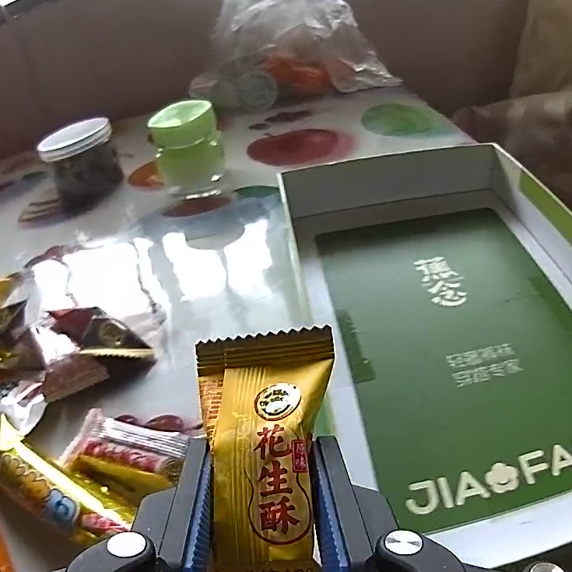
- Which direction, right or left, would you tug the open green box at pixel (484, 342) to get it nearer the middle of the image?
1: left 2: right
- 1: left
- To slide the gold peanut-candy packet at pixel (269, 466) toward the dark jar at pixel (79, 163), which way should I push it, left or right, from the camera's view?
1: right 2: left
- 2: left
- To drag the dark jar at pixel (79, 163) away from the centre of the photo, which way should it be pulled, right or left?
1: left 2: right
- 1: left
